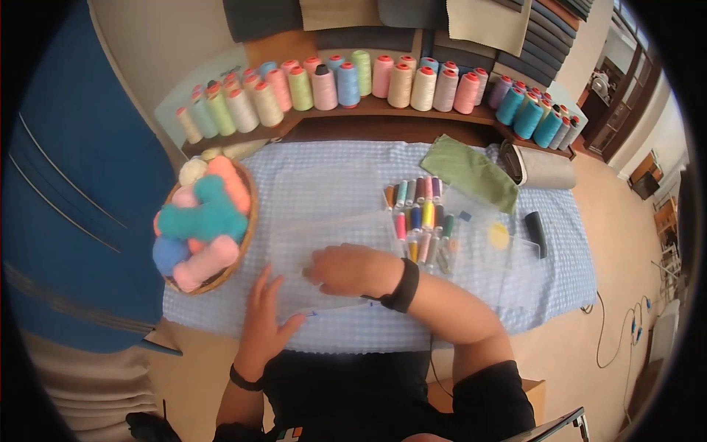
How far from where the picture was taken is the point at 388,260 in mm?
287

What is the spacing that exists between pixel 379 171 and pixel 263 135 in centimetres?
28.6

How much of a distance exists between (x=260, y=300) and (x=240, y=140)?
382 millimetres

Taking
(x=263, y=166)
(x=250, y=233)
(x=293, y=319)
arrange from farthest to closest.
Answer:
(x=263, y=166)
(x=250, y=233)
(x=293, y=319)

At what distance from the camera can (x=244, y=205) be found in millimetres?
402

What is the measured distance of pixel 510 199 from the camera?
0.41 m

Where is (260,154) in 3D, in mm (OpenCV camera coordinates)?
(-234, -181, 553)

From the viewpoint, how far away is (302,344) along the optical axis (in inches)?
14.60

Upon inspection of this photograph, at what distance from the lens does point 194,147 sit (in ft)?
1.59

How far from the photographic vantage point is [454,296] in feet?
0.91

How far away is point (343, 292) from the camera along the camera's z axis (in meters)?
0.30

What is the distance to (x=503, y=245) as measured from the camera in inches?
16.24

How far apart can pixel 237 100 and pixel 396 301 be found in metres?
0.48

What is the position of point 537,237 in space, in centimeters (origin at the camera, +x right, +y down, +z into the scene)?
(44.9, 3.5, 40.0)

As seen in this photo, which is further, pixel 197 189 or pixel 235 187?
pixel 235 187

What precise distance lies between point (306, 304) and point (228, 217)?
20.9 centimetres

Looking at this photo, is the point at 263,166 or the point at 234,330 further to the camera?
the point at 263,166

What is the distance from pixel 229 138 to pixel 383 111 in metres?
0.39

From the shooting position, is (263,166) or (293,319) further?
(263,166)

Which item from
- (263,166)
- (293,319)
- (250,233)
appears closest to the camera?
(293,319)

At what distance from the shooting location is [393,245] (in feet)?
1.43

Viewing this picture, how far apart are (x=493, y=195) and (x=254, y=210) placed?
0.51m

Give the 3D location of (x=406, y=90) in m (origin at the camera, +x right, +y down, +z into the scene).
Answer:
(0.129, -0.297, 0.439)
